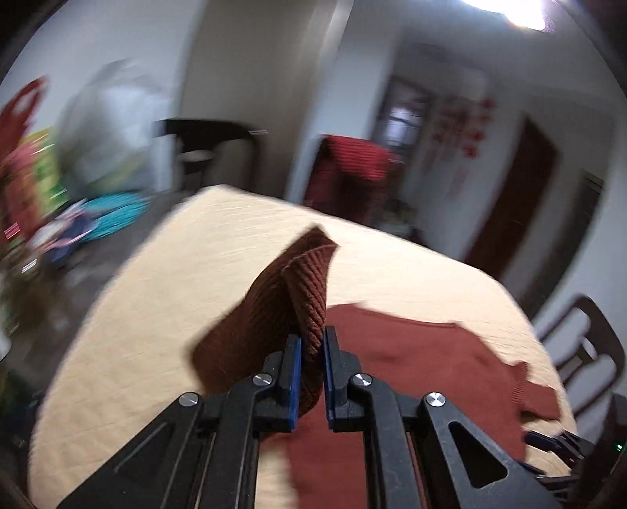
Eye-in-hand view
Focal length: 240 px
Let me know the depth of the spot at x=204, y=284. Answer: 11.7in
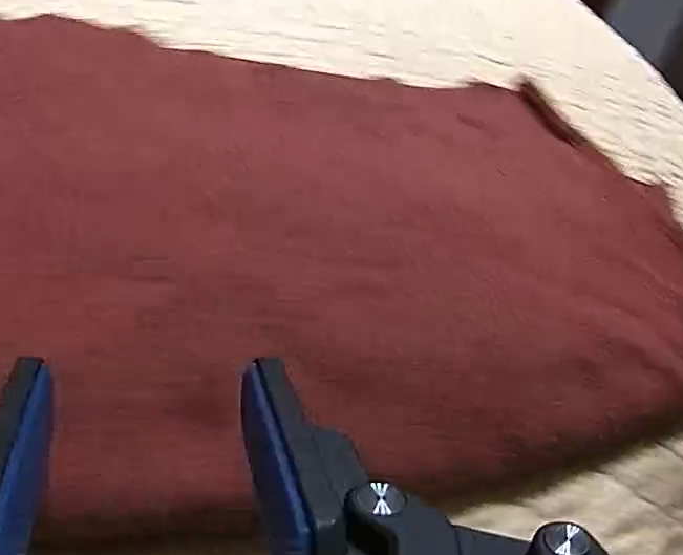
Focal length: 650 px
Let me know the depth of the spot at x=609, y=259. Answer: 10.3in
